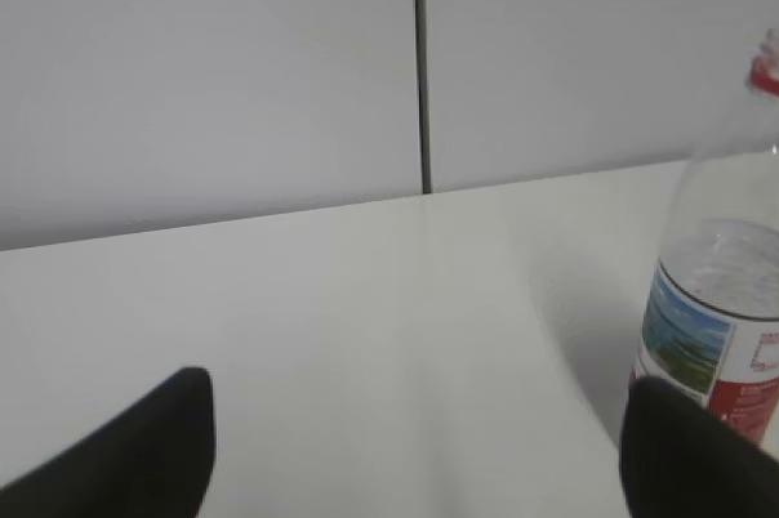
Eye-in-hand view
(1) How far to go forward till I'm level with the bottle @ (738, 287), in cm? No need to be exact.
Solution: roughly 12cm
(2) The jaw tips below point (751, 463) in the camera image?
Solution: no
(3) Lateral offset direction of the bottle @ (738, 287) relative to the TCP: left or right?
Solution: right
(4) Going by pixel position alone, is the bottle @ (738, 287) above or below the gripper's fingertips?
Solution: above
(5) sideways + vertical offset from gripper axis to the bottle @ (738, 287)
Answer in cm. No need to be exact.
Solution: 12cm to the right and 3cm down
